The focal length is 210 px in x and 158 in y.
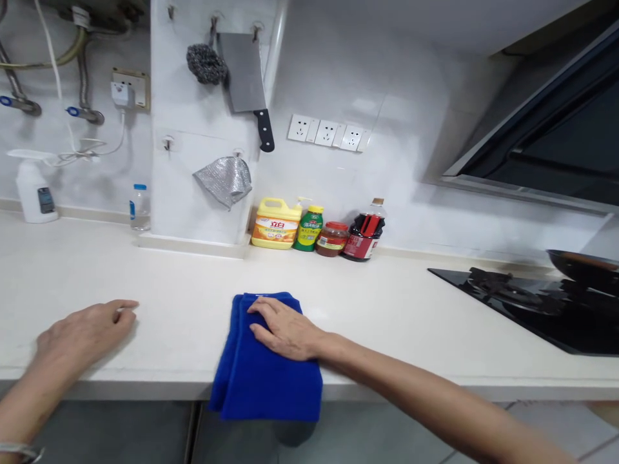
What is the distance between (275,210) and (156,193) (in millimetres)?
338

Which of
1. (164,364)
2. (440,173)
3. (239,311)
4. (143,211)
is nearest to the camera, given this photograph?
(164,364)

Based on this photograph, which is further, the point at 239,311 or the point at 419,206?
the point at 419,206

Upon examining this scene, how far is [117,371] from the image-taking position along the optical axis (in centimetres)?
22.5

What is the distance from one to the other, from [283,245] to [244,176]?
0.35 metres

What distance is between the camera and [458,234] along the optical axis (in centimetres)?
95.5

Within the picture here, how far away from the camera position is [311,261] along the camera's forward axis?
2.338 ft

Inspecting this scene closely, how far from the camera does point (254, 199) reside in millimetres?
734

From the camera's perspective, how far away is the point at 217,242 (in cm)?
58.1

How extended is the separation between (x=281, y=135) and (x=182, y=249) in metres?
0.54

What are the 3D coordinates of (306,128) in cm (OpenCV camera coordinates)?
(-1.5, -42.5, 65.7)

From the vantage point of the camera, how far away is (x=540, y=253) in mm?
1175

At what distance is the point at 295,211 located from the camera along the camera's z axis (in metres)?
0.71

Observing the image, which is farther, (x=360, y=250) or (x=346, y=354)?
(x=360, y=250)

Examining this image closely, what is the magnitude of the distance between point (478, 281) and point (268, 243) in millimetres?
762

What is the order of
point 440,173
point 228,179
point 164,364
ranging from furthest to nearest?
point 440,173 → point 228,179 → point 164,364

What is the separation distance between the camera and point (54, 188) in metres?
0.62

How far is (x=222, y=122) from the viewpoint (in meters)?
0.46

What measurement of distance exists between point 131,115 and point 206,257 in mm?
599

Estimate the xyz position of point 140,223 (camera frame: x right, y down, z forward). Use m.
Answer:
(-0.582, -0.038, 0.672)

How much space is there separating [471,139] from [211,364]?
41.49 inches

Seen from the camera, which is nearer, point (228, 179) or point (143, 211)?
point (228, 179)

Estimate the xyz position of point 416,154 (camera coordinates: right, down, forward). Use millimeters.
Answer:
(362, -352, 758)
